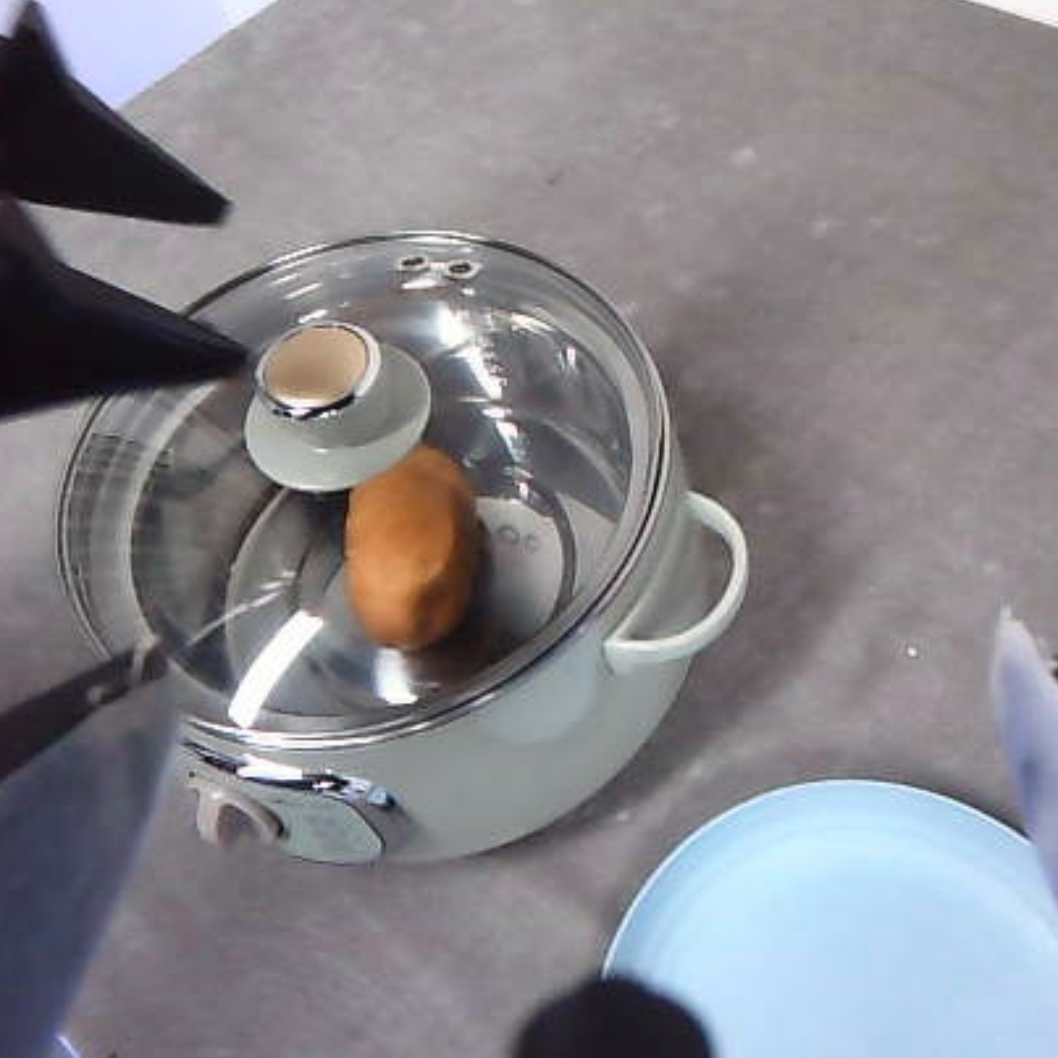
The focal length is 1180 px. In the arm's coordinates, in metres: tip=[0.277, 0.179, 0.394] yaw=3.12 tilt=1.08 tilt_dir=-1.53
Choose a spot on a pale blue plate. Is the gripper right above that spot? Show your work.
Pale blue plate: at (846, 928)
Where the gripper would land: below the picture
Gap right in the picture ~ 0.017 m
Gap up in the picture ~ -0.037 m, after correcting for the viewing angle (in raw pixels, the point is above the landing spot)
Picture right, in the arm's axes = (cos(yaw), sin(yaw)) = (cos(3.12), sin(3.12)) = (-1.000, 0.022)
Picture up, in the arm's axes = (-sin(yaw), cos(yaw)) = (-0.022, -1.000)
Move = gap right * picture right + gap up * picture up = 0.017 * (-1.000, 0.022) + (-0.037) * (-0.022, -1.000) = (-0.016, 0.037) m
Goal = tip + move = (0.277, 0.179) + (-0.016, 0.037) = (0.261, 0.216) m
Distance to move = sqrt((-0.016)**2 + 0.037**2) = 0.040 m
Lined up (within 0.02 m)? 0.040 >= 0.02, so no
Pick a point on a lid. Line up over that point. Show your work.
Lid: at (198, 560)
Where the gripper would land: below the picture
Gap right in the picture ~ -0.207 m
Gap up in the picture ~ 0.241 m
Picture right, in the arm's axes = (cos(yaw), sin(yaw)) = (cos(3.12), sin(3.12)) = (-1.000, 0.022)
Picture up, in the arm's axes = (-sin(yaw), cos(yaw)) = (-0.022, -1.000)
Move = gap right * picture right + gap up * picture up = -0.207 * (-1.000, 0.022) + 0.241 * (-0.022, -1.000) = (0.202, -0.246) m
Goal = tip + move = (0.277, 0.179) + (0.202, -0.246) = (0.479, -0.067) m
Distance to move = sqrt(0.202**2 + (-0.246)**2) = 0.318 m
Lined up already (within 0.02 m)? 0.318 >= 0.02, so no
